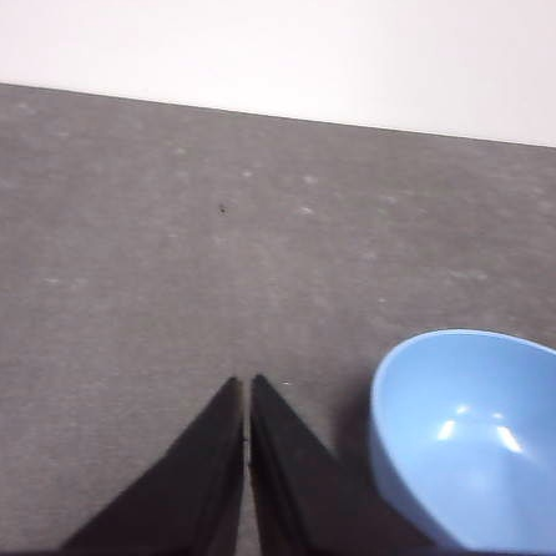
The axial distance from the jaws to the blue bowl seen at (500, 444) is 12.9 centimeters.
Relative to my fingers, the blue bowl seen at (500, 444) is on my right.
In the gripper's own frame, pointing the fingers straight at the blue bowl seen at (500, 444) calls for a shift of 12.6 centimeters to the right and 11.7 centimeters down.
